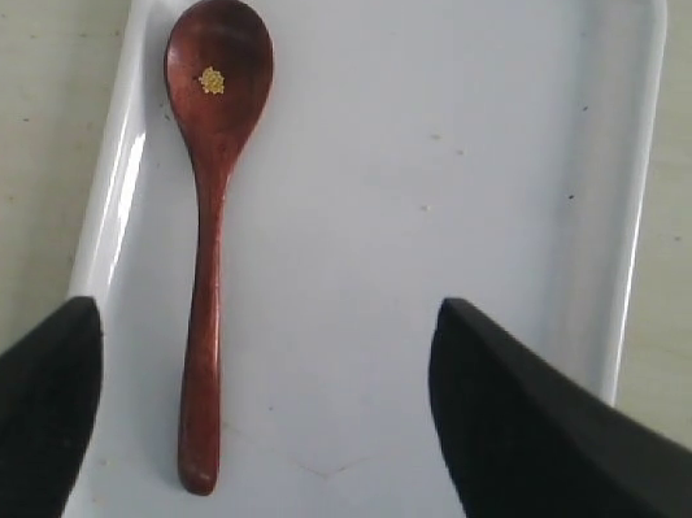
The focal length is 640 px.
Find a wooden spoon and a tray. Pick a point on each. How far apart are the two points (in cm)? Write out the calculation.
Wooden spoon: pixel (220, 53), depth ≈ 25.1 cm
Tray: pixel (448, 144), depth ≈ 25.5 cm
Difference across the image ≈ 9.7 cm
Depth difference = 25.5 − 25.1 = 0.4 cm
Total distance = √(difference across the image² + depth difference²) = √(9.7² + 0.4²) = 9.7 cm
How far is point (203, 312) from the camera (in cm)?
24.1
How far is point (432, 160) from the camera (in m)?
0.255
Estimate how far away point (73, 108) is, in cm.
26.2
